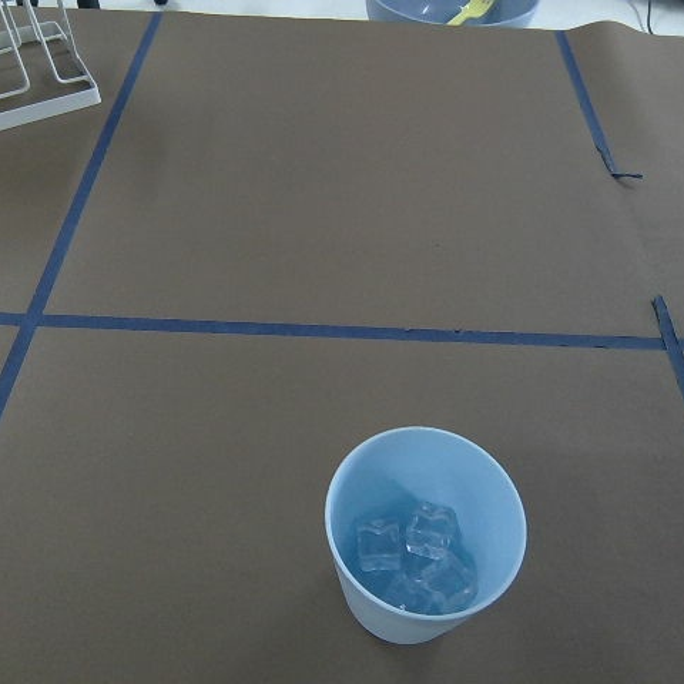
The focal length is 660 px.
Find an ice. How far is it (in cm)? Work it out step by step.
Pixel: (431, 533)
Opposite edges: (424, 556), (438, 506)
Size in pixels = √((438 − 424)² + (556 − 506)²) = 52 px
Real size ≈ 2.4 cm
Depth = focal length × real size ÷ size in pixels = 660 × 2.4 ÷ 52 = 30.5 cm
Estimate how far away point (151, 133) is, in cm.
53.6
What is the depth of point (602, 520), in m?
0.344
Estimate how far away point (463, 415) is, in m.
0.381
